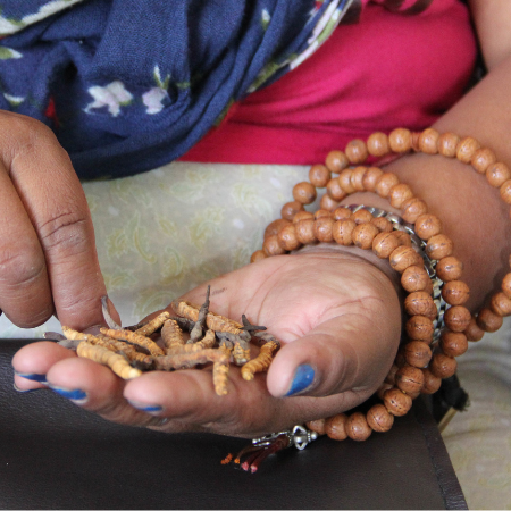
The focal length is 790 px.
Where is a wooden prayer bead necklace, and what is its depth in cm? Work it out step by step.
Pixel: (407, 260)
Edges: (386, 135), (427, 392)
Apparent span = √((427 - 386)² + (392 - 135)²) = 260 px
Real span ≈ 10.6 cm
Depth = focal length · real span / apparent span = 790 · 10.6 / 260 = 32.2 cm
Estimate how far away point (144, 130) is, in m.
0.338
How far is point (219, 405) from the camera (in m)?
0.231
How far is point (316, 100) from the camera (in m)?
0.367
